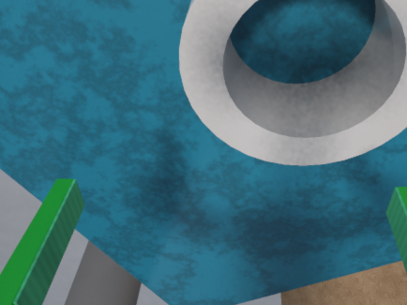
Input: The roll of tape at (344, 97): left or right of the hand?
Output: right
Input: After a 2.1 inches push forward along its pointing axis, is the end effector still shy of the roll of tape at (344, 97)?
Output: yes
